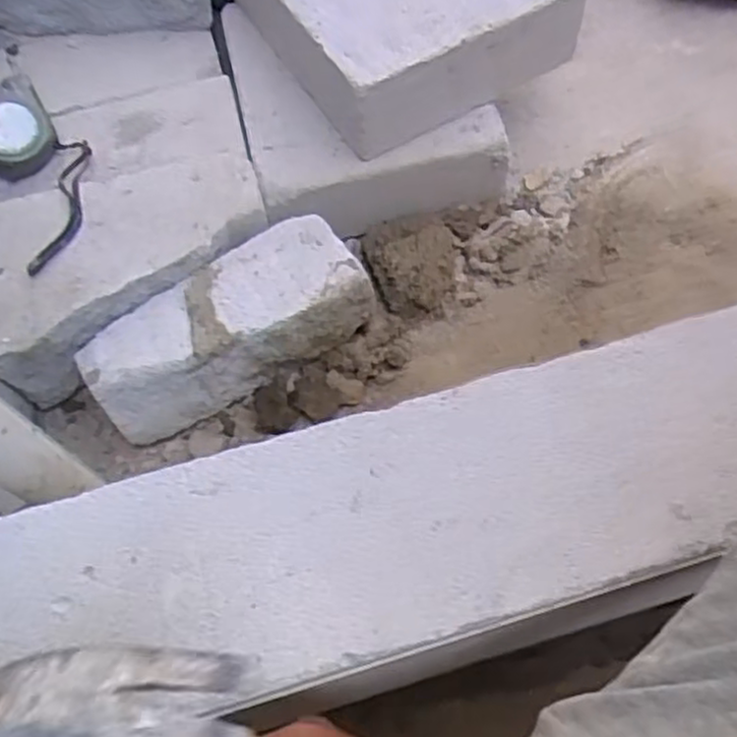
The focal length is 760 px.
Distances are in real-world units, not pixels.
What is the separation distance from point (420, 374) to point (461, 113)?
0.204 m

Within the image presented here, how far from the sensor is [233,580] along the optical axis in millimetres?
313

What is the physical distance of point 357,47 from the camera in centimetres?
52.0

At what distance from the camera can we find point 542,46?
56.7cm

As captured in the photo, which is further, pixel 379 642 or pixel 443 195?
pixel 443 195

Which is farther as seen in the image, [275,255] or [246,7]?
[246,7]

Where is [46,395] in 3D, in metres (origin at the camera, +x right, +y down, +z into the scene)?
(-0.237, 0.019, 0.559)

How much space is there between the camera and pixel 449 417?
1.108 ft

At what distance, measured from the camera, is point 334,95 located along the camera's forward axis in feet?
1.792

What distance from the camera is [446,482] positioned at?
1.068 feet

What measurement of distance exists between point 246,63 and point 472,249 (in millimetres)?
247

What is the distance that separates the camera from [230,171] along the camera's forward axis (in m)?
0.550

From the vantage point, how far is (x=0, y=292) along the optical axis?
1.654 ft

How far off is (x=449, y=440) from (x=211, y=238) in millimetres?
267

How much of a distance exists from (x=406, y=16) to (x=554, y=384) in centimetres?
33.0

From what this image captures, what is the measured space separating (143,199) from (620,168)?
40.4cm

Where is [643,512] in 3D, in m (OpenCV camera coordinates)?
(0.112, 0.058, 0.317)

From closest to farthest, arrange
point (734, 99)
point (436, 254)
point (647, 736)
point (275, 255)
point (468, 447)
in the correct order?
point (647, 736), point (468, 447), point (275, 255), point (436, 254), point (734, 99)

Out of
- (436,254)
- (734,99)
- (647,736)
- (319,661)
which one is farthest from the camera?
(734,99)

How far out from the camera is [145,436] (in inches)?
21.36

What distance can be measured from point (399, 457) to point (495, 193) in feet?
1.150

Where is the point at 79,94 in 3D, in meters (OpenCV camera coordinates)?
(-0.245, -0.232, 0.626)

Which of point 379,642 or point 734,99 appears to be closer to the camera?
point 379,642
